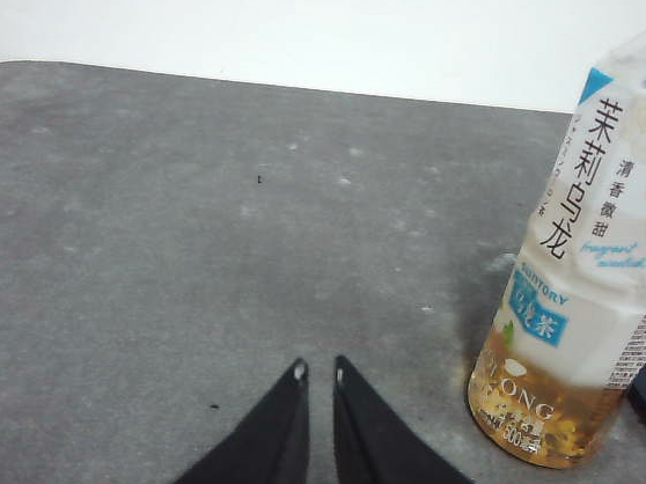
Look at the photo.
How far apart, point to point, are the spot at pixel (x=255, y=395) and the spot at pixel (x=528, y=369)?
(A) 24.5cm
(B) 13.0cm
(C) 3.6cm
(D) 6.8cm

B

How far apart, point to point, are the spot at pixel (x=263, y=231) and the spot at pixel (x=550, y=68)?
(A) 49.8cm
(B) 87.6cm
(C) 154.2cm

A

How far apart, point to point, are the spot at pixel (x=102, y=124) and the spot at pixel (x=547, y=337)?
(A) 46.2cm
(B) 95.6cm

A

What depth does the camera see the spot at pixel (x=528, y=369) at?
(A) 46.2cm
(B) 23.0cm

B

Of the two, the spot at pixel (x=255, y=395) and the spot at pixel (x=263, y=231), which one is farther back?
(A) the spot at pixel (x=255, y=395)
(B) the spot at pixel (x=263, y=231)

B

